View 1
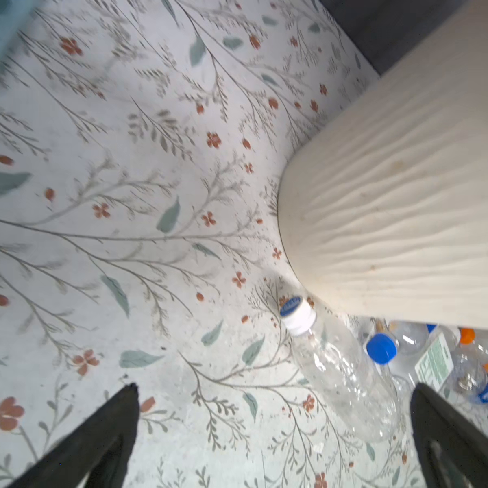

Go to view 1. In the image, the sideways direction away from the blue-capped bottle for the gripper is left.
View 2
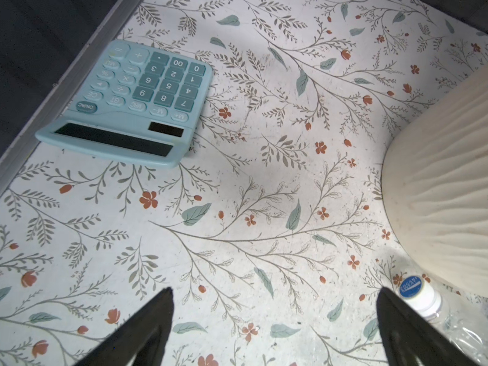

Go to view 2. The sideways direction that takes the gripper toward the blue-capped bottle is right.
